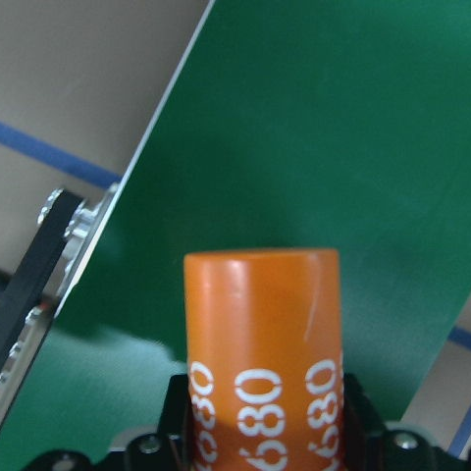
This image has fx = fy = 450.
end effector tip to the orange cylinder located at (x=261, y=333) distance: 0.05 m.
